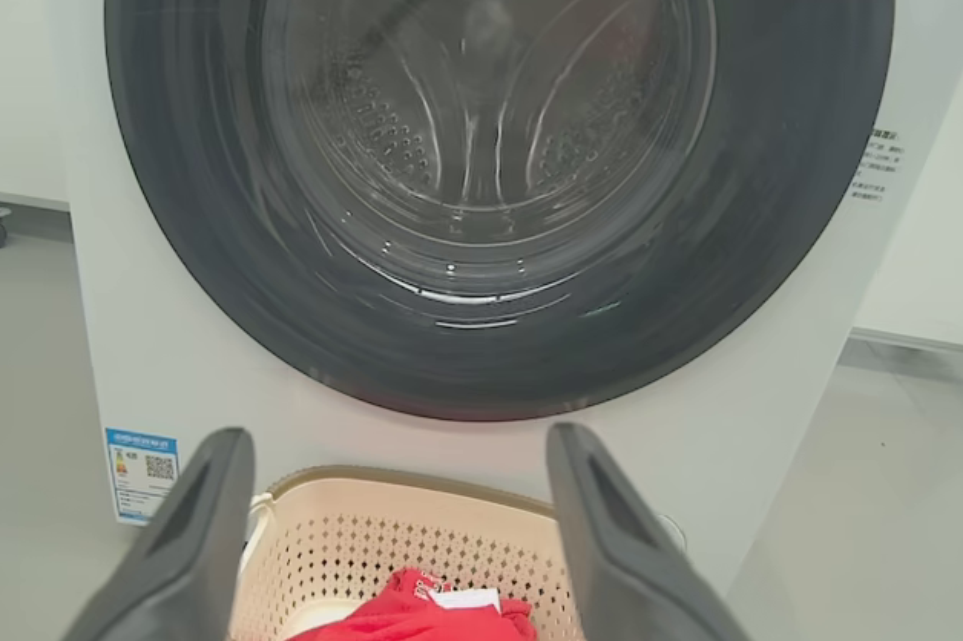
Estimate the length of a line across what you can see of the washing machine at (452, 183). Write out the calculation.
True span ≈ 57.5 cm
Edge pixels: (69, 183), (911, 183)
Apparent span = 911 - 69 = 842 px
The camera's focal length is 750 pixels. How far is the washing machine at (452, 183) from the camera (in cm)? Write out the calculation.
Depth = focal length * true span / apparent span = 750 * 57.5 / 842 = 51.2 cm
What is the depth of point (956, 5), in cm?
43.1
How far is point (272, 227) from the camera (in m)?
0.533
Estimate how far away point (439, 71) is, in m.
0.518
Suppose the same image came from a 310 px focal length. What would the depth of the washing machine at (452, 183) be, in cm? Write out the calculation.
Depth = focal length * true span / apparent span = 310 * 57.5 / 842 = 21.2 cm
